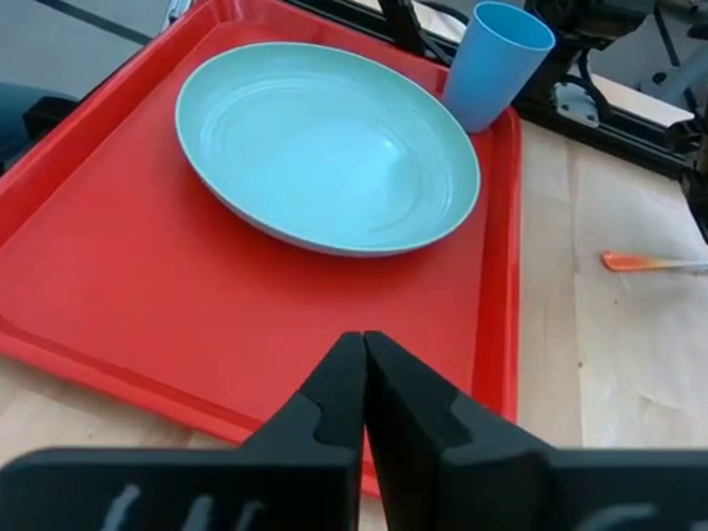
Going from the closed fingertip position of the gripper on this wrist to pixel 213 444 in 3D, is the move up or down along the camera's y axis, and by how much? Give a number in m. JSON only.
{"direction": "down", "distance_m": 0.076}

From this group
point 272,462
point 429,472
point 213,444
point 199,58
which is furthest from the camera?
point 199,58

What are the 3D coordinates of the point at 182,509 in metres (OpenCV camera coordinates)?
(-0.013, 0.019, 0.036)

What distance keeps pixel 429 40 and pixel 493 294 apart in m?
0.310

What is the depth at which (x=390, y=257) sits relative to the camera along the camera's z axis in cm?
36.0

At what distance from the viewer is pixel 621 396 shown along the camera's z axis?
13.84 inches

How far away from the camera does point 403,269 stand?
0.357m

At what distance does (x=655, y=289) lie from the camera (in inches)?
16.93

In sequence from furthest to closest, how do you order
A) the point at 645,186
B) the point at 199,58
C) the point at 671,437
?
the point at 645,186
the point at 199,58
the point at 671,437

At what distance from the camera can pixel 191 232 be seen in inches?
12.62

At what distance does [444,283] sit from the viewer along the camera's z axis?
36.0cm

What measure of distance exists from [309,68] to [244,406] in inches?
12.35

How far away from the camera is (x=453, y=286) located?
362mm

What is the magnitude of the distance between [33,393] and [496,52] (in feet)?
1.383

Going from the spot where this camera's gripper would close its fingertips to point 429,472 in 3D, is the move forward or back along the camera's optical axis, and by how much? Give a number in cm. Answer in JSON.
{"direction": "back", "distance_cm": 4.8}

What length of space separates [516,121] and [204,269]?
34.4cm

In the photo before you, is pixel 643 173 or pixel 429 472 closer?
pixel 429 472

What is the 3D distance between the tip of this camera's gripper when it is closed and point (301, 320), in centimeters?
20.1

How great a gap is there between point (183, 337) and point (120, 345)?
3.5 cm

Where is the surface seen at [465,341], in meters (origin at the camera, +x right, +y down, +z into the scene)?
(0.075, 0.052, 0.336)

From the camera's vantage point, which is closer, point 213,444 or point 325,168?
point 213,444

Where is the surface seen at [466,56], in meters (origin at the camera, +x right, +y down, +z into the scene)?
(0.100, -0.187, 0.440)

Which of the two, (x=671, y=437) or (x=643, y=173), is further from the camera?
(x=643, y=173)

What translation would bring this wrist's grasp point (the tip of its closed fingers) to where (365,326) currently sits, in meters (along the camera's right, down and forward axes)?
(0.005, 0.021, 0.209)

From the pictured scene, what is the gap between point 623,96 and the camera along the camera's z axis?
2.012 feet

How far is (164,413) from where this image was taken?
0.231 m

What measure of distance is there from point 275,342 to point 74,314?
0.118 m
